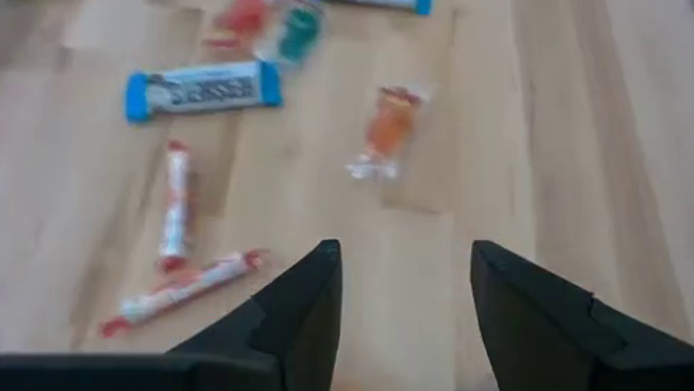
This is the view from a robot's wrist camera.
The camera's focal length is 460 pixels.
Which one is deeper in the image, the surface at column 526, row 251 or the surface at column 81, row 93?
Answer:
surface at column 81, row 93
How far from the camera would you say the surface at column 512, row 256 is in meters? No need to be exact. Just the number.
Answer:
0.10
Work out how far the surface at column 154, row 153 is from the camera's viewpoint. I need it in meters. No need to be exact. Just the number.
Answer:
0.28
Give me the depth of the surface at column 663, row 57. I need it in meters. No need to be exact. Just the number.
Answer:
0.30
